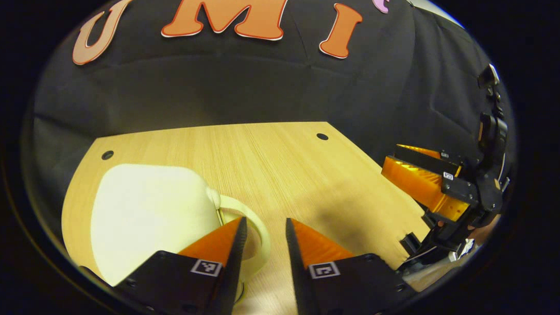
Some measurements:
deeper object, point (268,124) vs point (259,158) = Point (268,124).
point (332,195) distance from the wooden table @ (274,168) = 19.8 centimetres.
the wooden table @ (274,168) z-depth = 50.2 centimetres.
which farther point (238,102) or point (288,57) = Point (238,102).
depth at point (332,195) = 45.1 centimetres.
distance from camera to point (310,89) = 60.1 centimetres.
